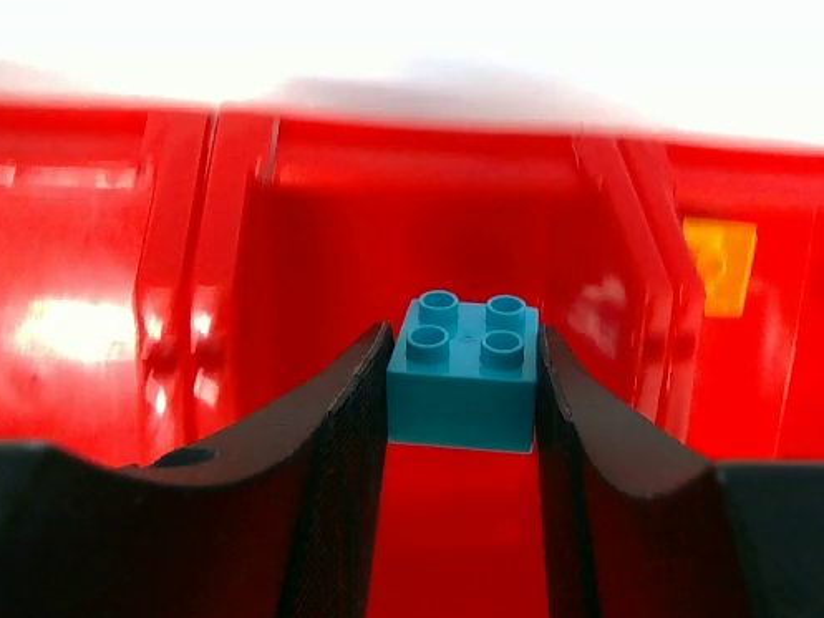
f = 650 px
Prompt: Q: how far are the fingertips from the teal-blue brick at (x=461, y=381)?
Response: around 2.5 cm

